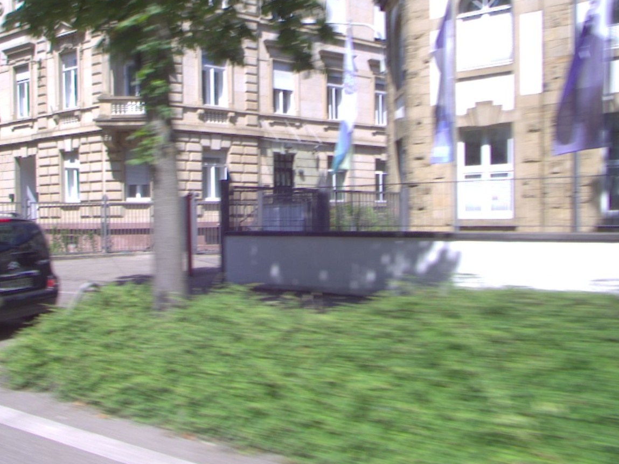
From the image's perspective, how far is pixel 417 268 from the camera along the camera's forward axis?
838cm

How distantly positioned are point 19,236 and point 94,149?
1356 cm

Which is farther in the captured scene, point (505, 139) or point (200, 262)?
point (200, 262)

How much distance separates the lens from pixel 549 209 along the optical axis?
12932mm

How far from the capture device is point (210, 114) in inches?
820

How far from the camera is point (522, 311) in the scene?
4145mm

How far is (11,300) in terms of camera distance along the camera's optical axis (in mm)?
6621

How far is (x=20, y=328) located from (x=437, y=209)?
1039 centimetres

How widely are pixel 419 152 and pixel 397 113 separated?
2.38 m

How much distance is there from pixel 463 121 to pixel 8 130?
63.8 feet

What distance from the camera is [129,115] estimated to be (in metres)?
18.6

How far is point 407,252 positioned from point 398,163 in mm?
8388

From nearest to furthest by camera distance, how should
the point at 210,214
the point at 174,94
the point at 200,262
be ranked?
the point at 174,94 < the point at 200,262 < the point at 210,214

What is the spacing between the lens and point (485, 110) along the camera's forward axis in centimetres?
1360

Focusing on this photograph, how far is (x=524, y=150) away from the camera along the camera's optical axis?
1332cm

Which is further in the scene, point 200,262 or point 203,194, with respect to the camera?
point 203,194

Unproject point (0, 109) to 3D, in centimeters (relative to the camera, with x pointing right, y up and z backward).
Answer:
(-1405, 538, -2278)

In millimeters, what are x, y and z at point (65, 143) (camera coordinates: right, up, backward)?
(-9861, 3425, -20511)

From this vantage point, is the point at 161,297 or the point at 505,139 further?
the point at 505,139

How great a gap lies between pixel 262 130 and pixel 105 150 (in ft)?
21.4

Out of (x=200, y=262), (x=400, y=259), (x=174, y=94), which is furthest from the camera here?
(x=200, y=262)

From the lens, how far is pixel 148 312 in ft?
18.5

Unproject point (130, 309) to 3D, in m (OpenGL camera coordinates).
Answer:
(-1.92, -0.80, -5.53)
